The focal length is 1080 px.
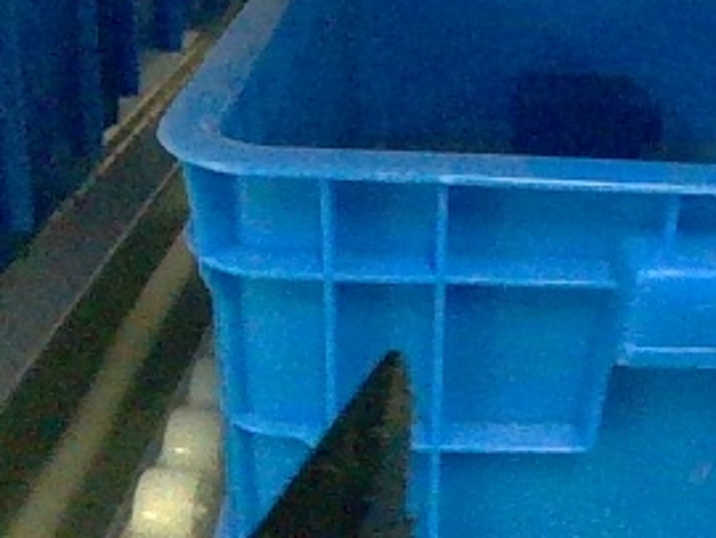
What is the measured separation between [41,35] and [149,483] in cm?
25.5

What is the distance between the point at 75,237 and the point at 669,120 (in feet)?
1.169

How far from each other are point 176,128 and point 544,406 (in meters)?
0.114

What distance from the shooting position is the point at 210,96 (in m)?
0.281

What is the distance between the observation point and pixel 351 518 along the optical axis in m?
0.080

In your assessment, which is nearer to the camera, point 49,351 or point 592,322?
point 592,322

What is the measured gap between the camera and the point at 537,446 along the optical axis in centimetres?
27.0

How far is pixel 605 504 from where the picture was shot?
0.288 meters

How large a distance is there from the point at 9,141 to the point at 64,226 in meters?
0.048

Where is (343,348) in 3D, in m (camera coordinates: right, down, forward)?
(-0.003, 0.019, 0.269)

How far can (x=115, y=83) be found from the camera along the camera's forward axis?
2.226 feet

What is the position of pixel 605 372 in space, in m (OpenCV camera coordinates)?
(0.060, 0.025, 0.258)

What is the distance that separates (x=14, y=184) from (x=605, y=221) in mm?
368

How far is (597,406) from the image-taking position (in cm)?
26.4

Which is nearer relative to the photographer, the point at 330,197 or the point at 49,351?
the point at 330,197

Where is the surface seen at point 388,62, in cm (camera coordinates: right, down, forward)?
(1.9, -12.7, 64.9)

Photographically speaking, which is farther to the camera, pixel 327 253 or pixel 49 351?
pixel 49 351

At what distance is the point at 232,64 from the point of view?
12.02 inches

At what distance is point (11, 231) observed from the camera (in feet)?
1.787

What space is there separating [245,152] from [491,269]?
6.2 cm

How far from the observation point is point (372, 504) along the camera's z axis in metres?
0.083
